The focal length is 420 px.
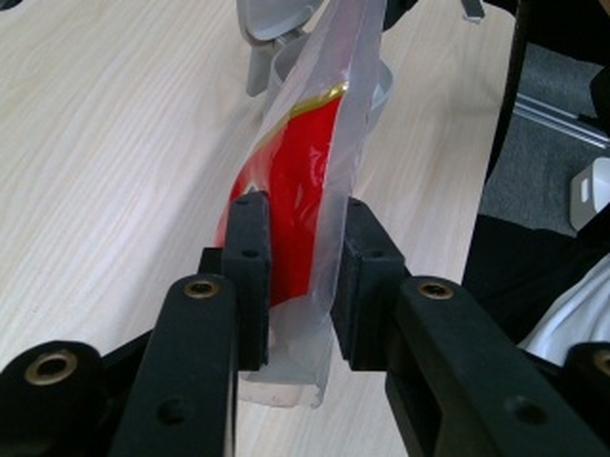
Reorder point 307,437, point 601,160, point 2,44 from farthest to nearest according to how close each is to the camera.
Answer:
1. point 601,160
2. point 2,44
3. point 307,437

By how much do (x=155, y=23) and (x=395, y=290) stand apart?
0.427 metres

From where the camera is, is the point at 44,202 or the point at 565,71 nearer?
the point at 44,202

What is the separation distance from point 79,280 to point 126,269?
0.035 meters

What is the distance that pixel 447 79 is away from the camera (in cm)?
43.8

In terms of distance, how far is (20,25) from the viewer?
0.381 metres

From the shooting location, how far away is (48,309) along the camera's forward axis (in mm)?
282

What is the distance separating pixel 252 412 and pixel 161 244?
5.56 inches

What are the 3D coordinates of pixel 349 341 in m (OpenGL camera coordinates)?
(0.010, -0.025, -0.091)

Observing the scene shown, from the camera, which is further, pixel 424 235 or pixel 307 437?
pixel 424 235

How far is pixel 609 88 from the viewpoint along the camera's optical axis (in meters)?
0.391

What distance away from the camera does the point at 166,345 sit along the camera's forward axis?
0.061 metres

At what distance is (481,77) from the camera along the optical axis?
0.447m

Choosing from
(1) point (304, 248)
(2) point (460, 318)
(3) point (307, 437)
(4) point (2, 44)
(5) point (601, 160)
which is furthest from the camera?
(5) point (601, 160)

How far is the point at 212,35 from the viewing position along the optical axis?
0.414 metres

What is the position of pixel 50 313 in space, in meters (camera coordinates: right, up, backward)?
(-0.183, -0.061, -0.281)

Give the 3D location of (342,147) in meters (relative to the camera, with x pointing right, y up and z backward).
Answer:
(0.008, 0.019, -0.096)

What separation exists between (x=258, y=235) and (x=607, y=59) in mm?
1558

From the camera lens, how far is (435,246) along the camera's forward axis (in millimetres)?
355

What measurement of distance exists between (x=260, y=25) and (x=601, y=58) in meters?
1.395

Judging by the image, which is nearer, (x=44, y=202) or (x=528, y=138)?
(x=44, y=202)

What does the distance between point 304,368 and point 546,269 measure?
0.409 m

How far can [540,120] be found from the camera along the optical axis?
4.215ft
